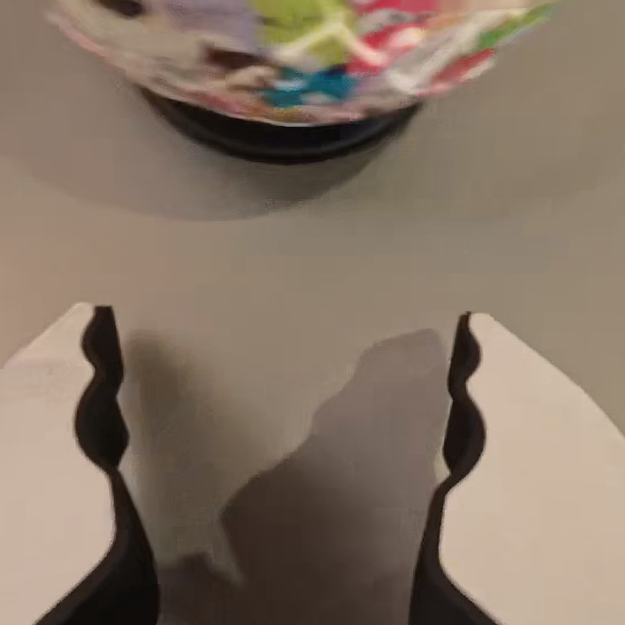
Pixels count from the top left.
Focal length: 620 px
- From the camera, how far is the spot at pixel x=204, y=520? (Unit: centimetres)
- around 14.0 centimetres
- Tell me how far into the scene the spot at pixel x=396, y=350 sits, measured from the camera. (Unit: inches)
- around 6.1 inches
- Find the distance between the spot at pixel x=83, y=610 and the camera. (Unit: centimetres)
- around 6.3 centimetres
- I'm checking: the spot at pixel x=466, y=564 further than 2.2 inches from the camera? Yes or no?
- yes
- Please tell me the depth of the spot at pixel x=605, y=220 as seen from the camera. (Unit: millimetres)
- around 168 millimetres
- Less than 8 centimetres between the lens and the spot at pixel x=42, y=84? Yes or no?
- no
